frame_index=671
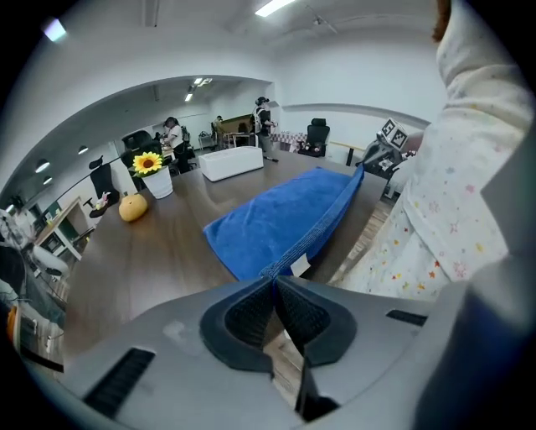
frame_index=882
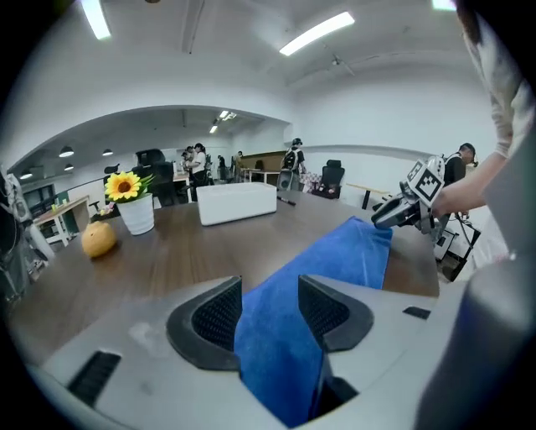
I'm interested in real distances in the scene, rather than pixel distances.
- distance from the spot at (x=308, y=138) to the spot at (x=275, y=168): 1.493 m
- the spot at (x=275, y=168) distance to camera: 4.006 m
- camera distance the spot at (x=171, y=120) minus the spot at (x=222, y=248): 3.239 m
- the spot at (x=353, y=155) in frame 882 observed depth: 2.155 m
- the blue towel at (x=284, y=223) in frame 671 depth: 0.264 m
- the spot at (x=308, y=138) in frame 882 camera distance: 2.807 m
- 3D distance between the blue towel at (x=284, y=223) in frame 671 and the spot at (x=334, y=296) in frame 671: 0.202 m
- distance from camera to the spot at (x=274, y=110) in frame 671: 2.882 m
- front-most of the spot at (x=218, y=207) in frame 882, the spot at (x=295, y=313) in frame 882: the spot at (x=295, y=313) in frame 882
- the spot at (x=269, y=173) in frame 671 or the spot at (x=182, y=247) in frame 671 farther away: the spot at (x=269, y=173) in frame 671
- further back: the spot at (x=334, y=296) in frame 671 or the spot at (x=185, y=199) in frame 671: the spot at (x=185, y=199) in frame 671
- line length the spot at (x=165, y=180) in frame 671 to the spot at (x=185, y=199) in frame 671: 0.120 m
